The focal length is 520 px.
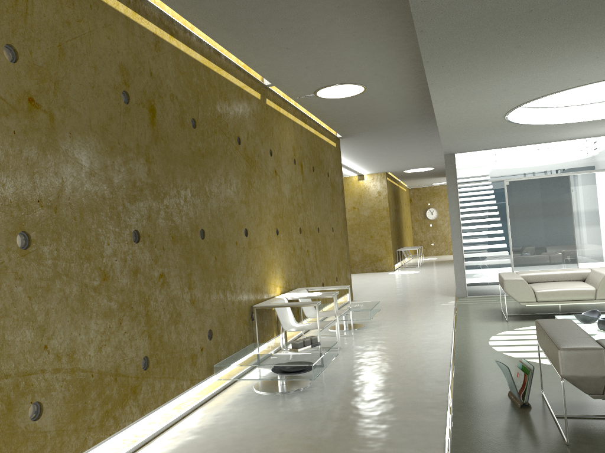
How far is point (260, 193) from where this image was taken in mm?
6157

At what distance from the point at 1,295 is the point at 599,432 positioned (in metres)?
3.51

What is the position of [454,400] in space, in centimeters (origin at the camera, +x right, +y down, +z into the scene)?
(116, 134, 403)

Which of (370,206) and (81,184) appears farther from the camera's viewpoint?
(370,206)

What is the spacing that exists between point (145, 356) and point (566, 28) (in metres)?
3.85

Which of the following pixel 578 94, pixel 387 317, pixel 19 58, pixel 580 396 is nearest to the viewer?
pixel 19 58

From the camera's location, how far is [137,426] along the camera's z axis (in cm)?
362

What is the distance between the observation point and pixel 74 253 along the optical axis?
312cm

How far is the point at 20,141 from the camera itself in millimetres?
2799

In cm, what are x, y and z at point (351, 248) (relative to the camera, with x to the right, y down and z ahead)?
(166, 75, 1767)

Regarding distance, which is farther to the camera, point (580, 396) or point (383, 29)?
point (383, 29)

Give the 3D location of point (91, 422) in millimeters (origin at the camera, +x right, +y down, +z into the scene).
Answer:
(-1262, 1173, 3138)

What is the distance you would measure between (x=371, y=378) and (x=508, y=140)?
5.61 metres

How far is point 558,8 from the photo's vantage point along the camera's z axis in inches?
134

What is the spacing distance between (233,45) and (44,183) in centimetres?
283

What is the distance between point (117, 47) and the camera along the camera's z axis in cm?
370

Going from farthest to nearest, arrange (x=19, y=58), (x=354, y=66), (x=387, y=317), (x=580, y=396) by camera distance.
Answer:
1. (x=387, y=317)
2. (x=354, y=66)
3. (x=580, y=396)
4. (x=19, y=58)

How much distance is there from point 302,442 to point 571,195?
25.4 ft

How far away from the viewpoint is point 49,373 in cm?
286

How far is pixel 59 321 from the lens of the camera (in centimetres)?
296

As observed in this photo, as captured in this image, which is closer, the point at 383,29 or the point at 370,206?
the point at 383,29

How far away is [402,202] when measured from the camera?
21.5 m

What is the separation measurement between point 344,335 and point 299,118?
331cm
